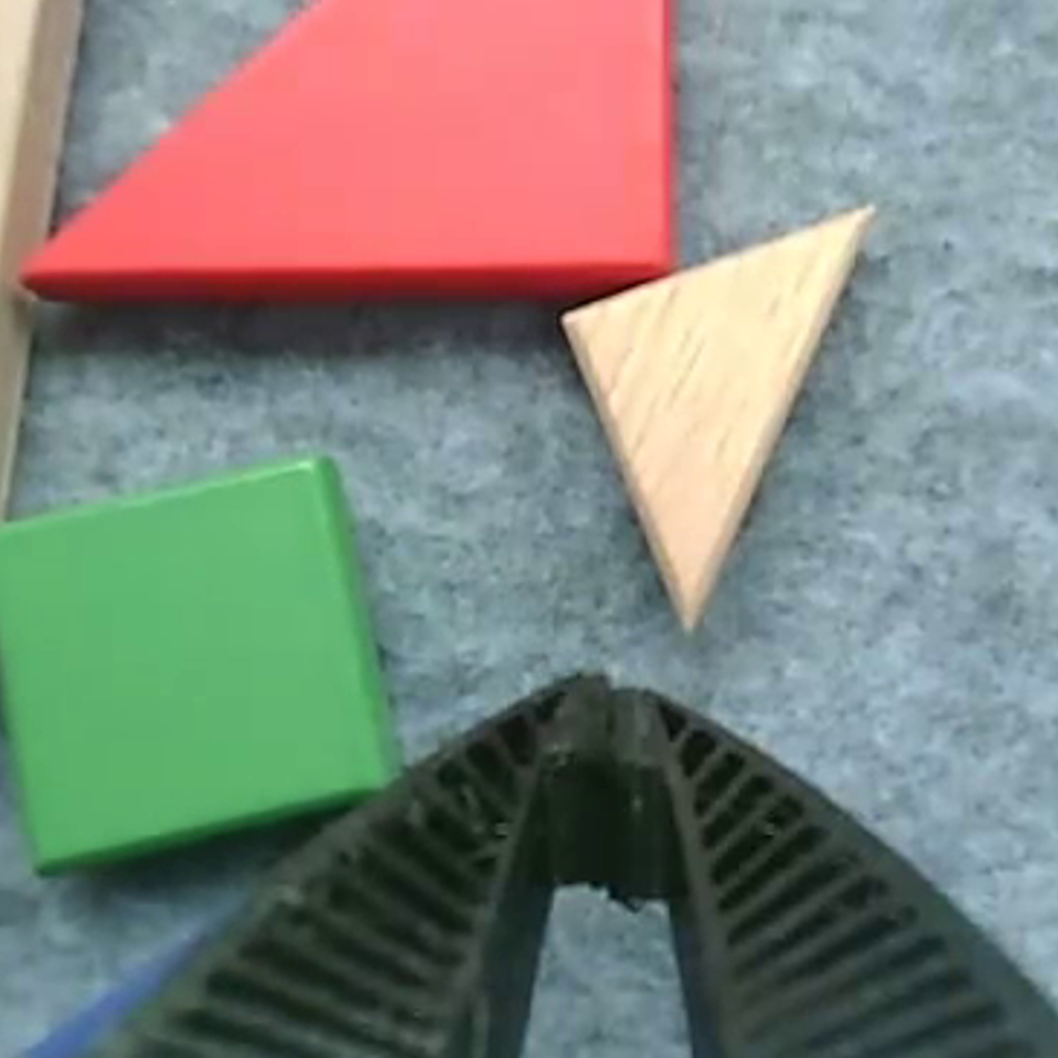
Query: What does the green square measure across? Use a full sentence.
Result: To fit around the green square, the fingers should spread 3.6 cm.
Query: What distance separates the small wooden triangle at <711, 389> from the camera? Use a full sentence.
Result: The image puts the small wooden triangle at <711, 389> at a depth of 13.1 cm.
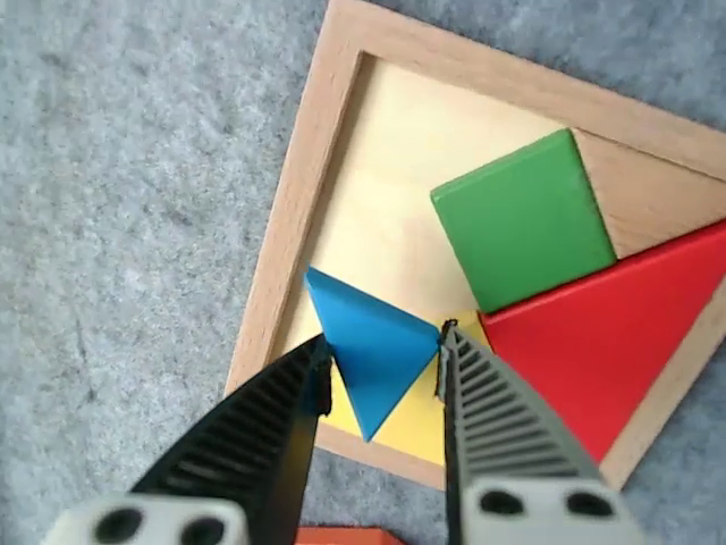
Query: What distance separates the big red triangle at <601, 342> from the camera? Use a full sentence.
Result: The image puts the big red triangle at <601, 342> at a depth of 13.5 cm.
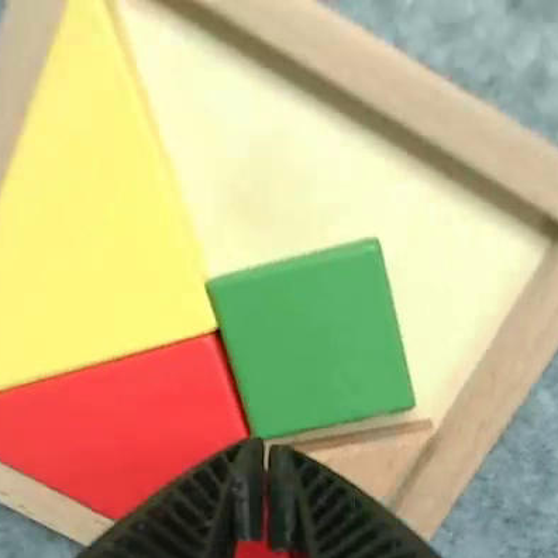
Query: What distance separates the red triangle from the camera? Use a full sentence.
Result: The image puts the red triangle at a depth of 13.6 cm.
